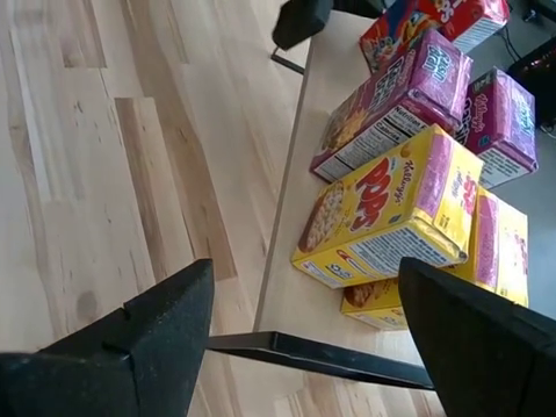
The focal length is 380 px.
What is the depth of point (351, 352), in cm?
25.1
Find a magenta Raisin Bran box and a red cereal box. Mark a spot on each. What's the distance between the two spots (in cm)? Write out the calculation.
Magenta Raisin Bran box: pixel (411, 96), depth ≈ 22.5 cm
Red cereal box: pixel (468, 20), depth ≈ 30.4 cm
Offset across the image ≈ 11.5 cm
Depth offset = 30.4 − 22.5 = 7.9 cm
Straight-line distance = √(offset across the image² + depth offset²) = √(11.5² + 7.9²) = 14.0 cm
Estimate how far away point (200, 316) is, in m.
0.090
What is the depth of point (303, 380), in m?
0.420
